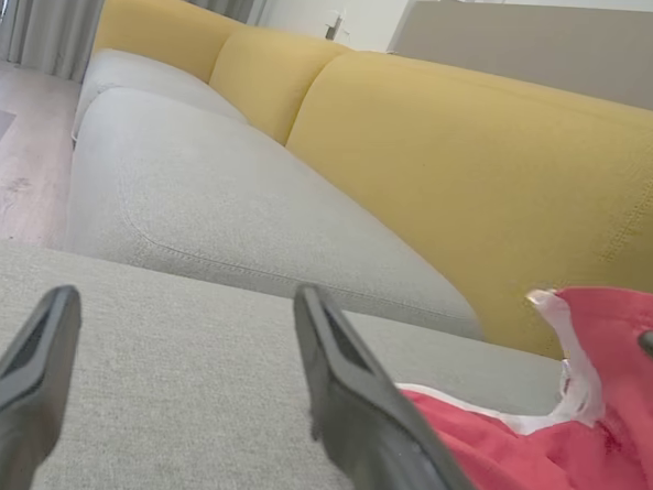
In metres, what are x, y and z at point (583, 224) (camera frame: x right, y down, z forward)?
(0.334, -0.027, 0.828)

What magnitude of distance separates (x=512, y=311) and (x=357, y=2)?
1.727 meters

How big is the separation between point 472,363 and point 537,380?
80 mm

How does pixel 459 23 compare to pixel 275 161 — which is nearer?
pixel 275 161

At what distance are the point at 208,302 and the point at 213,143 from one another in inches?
27.76

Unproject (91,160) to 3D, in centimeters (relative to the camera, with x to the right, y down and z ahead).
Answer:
(-42.8, -16.1, 93.5)

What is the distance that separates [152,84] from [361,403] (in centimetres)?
183.7

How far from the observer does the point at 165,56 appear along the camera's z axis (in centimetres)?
261.2

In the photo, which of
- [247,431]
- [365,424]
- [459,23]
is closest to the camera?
[365,424]

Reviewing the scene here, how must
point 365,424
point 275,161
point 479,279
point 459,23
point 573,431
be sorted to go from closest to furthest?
1. point 365,424
2. point 573,431
3. point 479,279
4. point 275,161
5. point 459,23

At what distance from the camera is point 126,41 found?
2.549 meters

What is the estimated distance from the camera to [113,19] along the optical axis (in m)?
2.508

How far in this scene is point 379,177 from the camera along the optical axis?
1247 mm

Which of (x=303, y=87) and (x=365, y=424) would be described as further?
(x=303, y=87)

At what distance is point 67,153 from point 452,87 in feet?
4.355

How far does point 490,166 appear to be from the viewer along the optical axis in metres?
0.991

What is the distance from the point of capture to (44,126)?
2.018m

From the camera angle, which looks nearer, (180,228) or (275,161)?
(180,228)

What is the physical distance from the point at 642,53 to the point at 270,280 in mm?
944

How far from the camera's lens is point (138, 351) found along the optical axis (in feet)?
0.971

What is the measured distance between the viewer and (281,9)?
3.010 m

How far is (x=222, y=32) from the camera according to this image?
2648mm

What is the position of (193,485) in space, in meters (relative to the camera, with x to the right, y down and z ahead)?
(-0.057, 0.106, 0.228)
